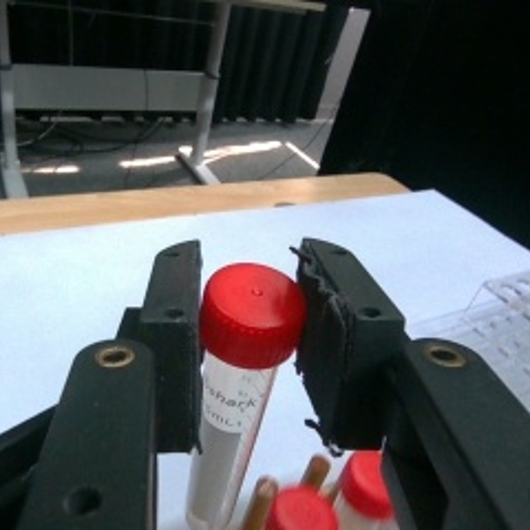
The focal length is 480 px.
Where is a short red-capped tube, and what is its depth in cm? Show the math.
Pixel: (301, 509)
Opposite edges: (270, 507), (332, 507)
Size in the image = 332 - 270 = 62 px
Physical size ≈ 1.9 cm
Distance from the camera = focal length * physical size / size in the image = 480 * 1.9 / 62 = 14.7 cm
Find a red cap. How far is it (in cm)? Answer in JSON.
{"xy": [252, 314], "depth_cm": 8.8}
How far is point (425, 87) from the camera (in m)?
1.412
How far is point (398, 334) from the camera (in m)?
0.071
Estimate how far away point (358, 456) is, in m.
0.162
